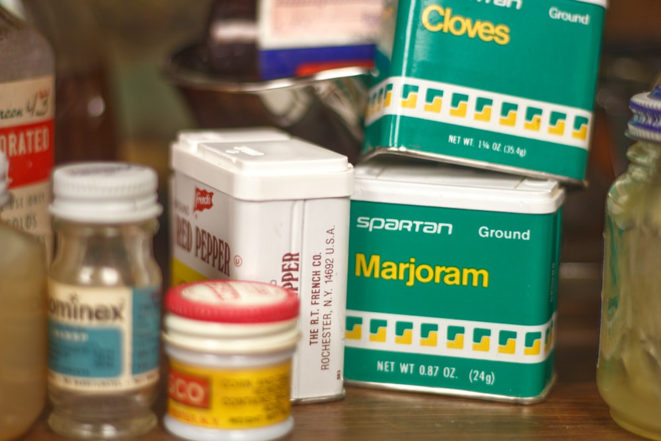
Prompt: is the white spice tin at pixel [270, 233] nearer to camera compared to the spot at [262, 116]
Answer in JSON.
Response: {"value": true}

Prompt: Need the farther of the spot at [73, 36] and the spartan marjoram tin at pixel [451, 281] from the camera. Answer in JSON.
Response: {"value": "spot at [73, 36]"}

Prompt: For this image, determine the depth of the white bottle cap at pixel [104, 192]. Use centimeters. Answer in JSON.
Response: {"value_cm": 36.5}

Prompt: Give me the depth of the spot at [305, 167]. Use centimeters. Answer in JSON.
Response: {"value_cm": 39.8}

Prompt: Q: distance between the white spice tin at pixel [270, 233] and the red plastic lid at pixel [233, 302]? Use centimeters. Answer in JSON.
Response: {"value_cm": 3.1}

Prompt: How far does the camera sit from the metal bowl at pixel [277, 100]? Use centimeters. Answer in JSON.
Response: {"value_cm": 46.8}

